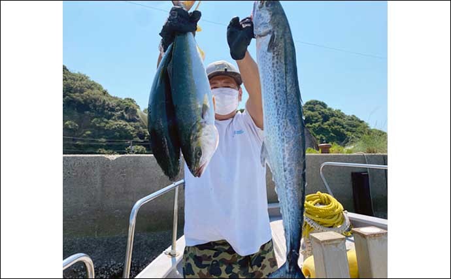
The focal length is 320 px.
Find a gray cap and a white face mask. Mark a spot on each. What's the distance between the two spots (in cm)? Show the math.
Gray cap: pixel (223, 70), depth ≈ 157.0 cm
White face mask: pixel (225, 100), depth ≈ 159.2 cm
Difference in the image plane ≈ 14.2 cm
Depth difference = 159.2 - 157.0 = 2.2 cm
Straight-line distance = sqrt(difference in the image plane^2 + depth difference^2) = sqrt(14.2^2 + 2.2^2) = 14.4 cm
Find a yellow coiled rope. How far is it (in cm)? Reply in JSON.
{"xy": [324, 215], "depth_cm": 218.2}
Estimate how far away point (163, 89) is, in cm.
131.3
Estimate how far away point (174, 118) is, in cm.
128.4
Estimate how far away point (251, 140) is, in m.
1.552
